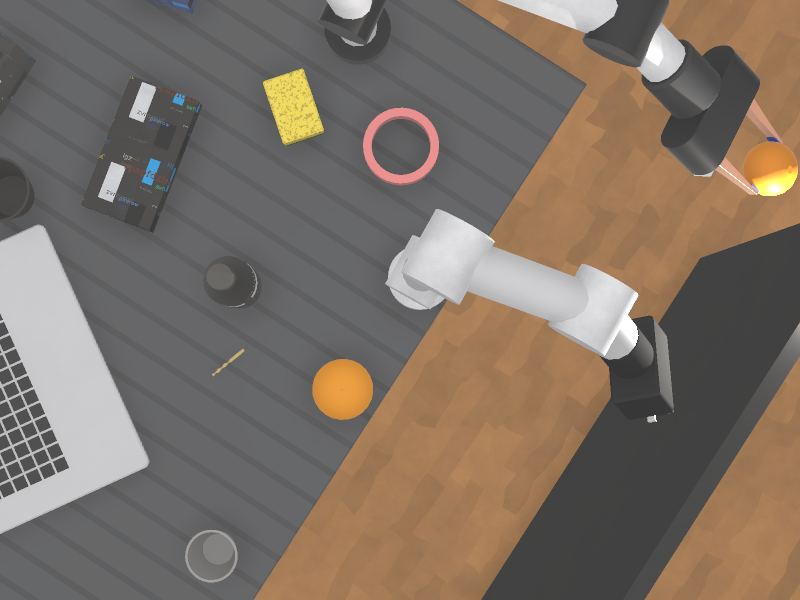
Question: Let me know the depth of the box seen at (x=142, y=154). (Unit: cm)
Answer: It's 210 cm away.

Question: What width must the gripper clear to close on the roll of tape? (Unit: cm)
Answer: Around 10 cm across.

Question: For my lab report, what is the width of the box seen at (x=142, y=154)? (Unit: cm)
Answer: Around 10 cm across.

